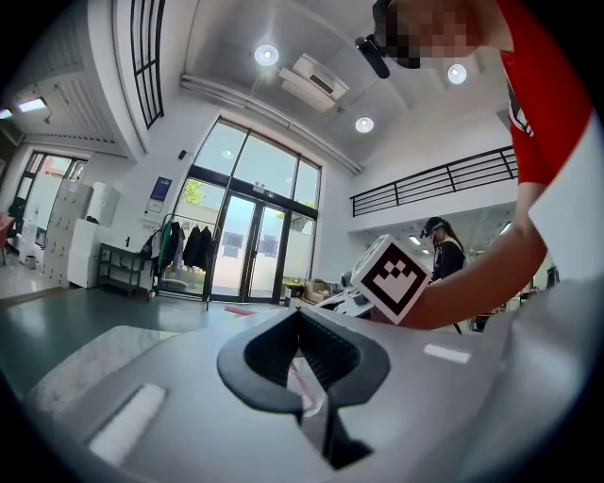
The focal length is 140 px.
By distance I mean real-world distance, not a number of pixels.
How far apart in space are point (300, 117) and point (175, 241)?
469.6 centimetres

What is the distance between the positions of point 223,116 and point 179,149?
1.626 m

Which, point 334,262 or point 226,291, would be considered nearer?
point 226,291

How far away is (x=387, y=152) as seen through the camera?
3739 mm

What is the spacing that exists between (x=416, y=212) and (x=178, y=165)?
5.272m

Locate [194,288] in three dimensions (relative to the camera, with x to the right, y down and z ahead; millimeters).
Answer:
(-2049, 968, 2347)

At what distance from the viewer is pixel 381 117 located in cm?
335.9

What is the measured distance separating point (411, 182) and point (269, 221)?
387.6 centimetres

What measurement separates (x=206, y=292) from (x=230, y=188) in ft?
7.336

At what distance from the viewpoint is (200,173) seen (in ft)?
8.148

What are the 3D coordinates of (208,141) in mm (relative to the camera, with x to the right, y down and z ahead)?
(-2145, -2305, 2615)

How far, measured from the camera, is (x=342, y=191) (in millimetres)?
4551

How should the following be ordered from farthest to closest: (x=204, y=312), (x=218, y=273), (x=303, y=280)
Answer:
(x=303, y=280) > (x=218, y=273) > (x=204, y=312)

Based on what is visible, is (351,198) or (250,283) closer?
(250,283)

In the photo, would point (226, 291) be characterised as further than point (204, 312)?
Yes

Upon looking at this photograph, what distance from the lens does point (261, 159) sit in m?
3.402

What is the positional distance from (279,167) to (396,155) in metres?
3.550

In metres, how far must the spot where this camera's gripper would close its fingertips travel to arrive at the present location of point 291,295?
3.405

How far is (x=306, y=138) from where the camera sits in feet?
12.079

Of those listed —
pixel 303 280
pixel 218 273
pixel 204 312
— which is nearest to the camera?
pixel 204 312

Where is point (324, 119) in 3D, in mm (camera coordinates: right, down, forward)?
(796, -3879, 3780)

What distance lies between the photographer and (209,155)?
264.4 centimetres

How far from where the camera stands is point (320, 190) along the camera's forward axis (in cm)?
430.5

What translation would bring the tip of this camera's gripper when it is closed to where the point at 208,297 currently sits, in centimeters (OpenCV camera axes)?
(-164.5, 100.1, 208.5)

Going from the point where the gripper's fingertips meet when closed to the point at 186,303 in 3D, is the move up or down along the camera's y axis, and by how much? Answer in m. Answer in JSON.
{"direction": "down", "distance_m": 1.065}

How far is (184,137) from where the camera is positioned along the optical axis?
205.8cm

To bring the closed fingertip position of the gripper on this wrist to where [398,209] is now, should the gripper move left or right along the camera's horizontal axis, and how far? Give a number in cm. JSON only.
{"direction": "right", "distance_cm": 262.6}
